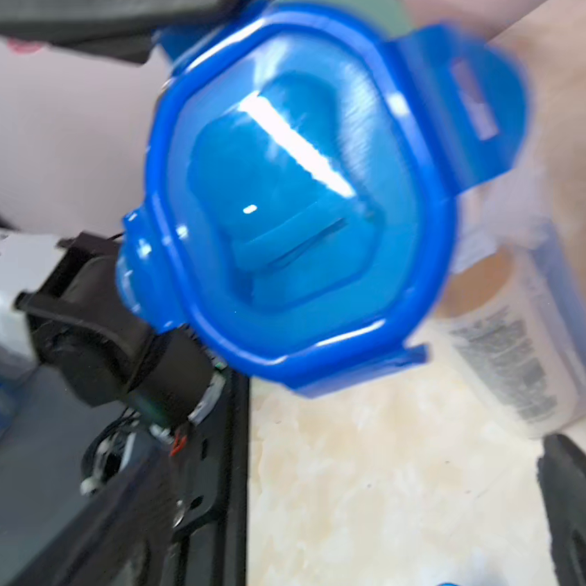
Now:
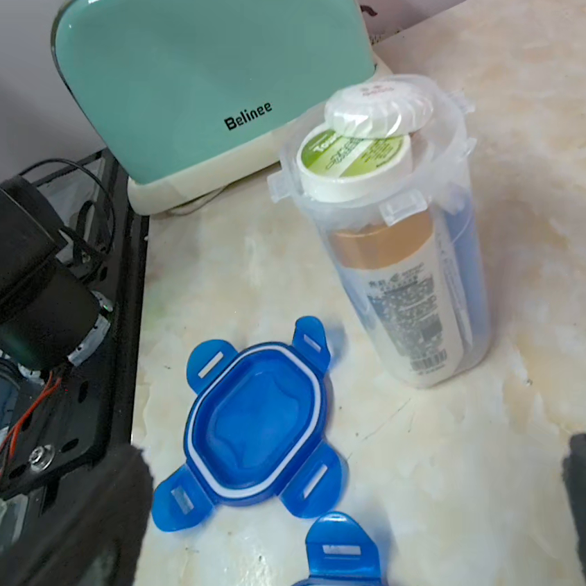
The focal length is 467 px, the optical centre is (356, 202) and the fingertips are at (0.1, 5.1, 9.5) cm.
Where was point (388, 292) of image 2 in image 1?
[474, 340]
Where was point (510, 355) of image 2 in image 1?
out of view
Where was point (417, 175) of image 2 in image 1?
[482, 215]
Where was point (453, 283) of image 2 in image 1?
[551, 321]
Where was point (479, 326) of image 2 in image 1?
out of view
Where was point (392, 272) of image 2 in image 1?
[474, 318]
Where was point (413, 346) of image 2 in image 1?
[515, 393]
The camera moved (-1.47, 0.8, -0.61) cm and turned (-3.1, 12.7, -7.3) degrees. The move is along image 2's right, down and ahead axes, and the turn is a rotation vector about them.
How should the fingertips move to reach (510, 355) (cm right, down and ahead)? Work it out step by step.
In image 1: out of view, so can't triangulate
Depth ≈ 25.6 cm
Right of the camera ≈ 8.5 cm
Down from the camera ≈ 7.8 cm
Offset = (right, down, depth) − fingertips = (8.5, 7.8, 25.6) − (0.1, 5.1, 9.5) = (8.4, 2.7, 16.1) cm
Would closing now pinch that exact spot? no
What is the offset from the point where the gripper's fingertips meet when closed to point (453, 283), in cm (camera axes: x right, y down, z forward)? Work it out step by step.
In image 1: (551, 321)
Lens distortion: small
Corrected for the turn = (551, 321) rotated by (3.1, -12.7, 7.3) degrees = (423, 304)
Disparity in x = 423 − 453 = -30 px
Pixels from centre = 423 − 356 = 67 px
Depth = (focal length × move right − pixels from centre × move ahead) / disparity = (467 × (-1.47) − 67 × (-0.61)) / (-30) = (-686.49 − (-40.87)) / (-30) = -645.62 / (-30) = 21.5 cm
Right of the camera ≈ 4.5 cm
Down from the camera ≈ 3.5 cm
Offset = (right, down, depth) − fingertips = (4.5, 3.5, 21.5) − (0.1, 5.1, 9.5) = (4.4, -1.6, 12.0) cm
Would closing now pinch that exact spot? no
